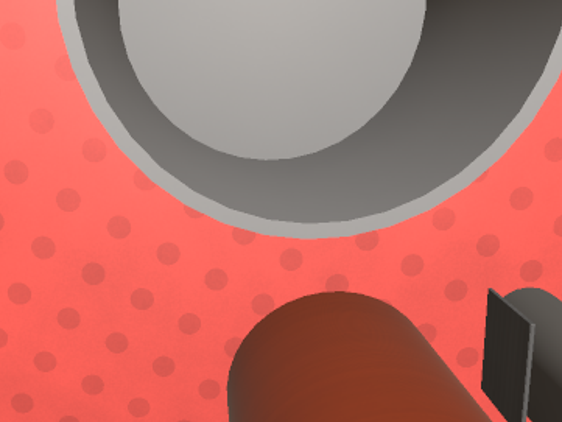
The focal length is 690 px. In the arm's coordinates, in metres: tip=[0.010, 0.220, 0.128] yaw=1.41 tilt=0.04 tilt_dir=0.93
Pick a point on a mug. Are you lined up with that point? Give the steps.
Mug: at (319, 41)
Going straight down, the gripper lands at: (218, 243)
Gap right in the image ≈ 0.031 m
Gap up in the image ≈ 0.059 m
Image right, in the arm's axes = (cos(yaw), sin(yaw)) = (cos(1.41), sin(1.41)) = (0.160, 0.987)
Image up, in the arm's axes = (-sin(yaw), cos(yaw)) = (-0.987, 0.160)
Move = gap right × image right + gap up × image up = 0.031 × (0.160, 0.987) + 0.059 × (-0.987, 0.160) = (-0.053, 0.040) m
Target = tip + move = (0.010, 0.220) + (-0.053, 0.040) = (-0.043, 0.260) m
Distance to move = √((-0.053)² + 0.040²) = 0.066 m
Lined up (within 0.02 m)? 0.066 ≥ 0.02, so no
